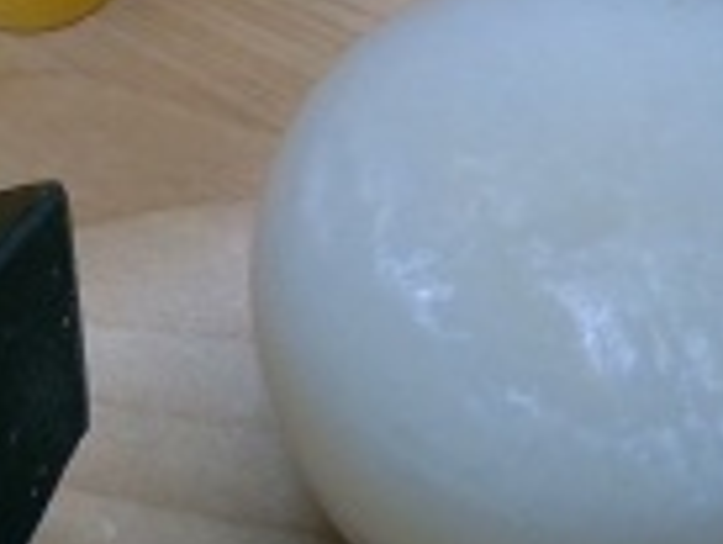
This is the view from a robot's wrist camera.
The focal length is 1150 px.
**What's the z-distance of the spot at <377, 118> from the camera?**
About 10.3 centimetres

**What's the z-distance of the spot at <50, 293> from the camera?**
About 9.1 centimetres

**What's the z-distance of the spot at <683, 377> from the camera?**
About 9.1 centimetres

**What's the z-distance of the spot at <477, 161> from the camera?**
About 9.9 centimetres

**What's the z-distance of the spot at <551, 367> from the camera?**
About 9.1 centimetres

